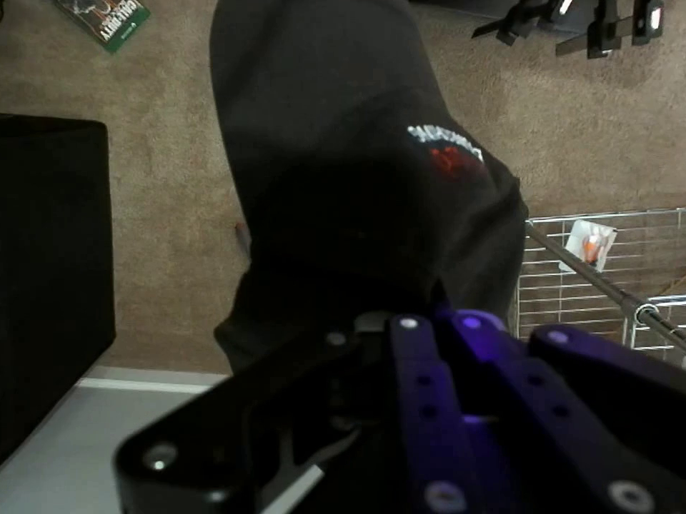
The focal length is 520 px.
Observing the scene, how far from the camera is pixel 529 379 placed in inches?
3.93

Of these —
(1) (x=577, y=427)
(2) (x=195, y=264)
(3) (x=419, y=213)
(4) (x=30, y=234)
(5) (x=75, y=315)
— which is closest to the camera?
(1) (x=577, y=427)

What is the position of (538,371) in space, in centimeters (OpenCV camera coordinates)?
(3.8, 2.2, 10.3)

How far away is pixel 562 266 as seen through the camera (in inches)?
49.25

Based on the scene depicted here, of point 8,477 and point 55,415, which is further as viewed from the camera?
point 55,415

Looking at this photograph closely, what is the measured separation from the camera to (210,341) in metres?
1.453

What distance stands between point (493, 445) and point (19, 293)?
3.538ft

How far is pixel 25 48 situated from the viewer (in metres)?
1.235

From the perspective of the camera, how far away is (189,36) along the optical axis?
123.6 centimetres

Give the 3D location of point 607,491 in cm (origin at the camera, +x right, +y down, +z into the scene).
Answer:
(3.5, 3.1, 7.2)

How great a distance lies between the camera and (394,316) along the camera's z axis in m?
0.136

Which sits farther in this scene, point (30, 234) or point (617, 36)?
point (30, 234)

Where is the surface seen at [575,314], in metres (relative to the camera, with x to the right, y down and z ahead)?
(0.614, 0.152, 1.414)

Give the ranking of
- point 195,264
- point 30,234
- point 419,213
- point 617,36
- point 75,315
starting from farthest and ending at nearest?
point 195,264 > point 75,315 > point 30,234 > point 617,36 > point 419,213

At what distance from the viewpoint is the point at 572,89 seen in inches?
51.30

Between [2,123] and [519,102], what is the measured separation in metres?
1.144

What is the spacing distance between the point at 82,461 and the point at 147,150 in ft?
2.451

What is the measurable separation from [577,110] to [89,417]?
56.31 inches

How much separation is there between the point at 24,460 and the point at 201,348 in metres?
0.494

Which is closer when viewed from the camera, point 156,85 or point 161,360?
point 156,85

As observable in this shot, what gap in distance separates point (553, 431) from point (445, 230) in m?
0.082

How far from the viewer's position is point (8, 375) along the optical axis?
3.112 ft

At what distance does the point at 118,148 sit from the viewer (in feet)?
4.273
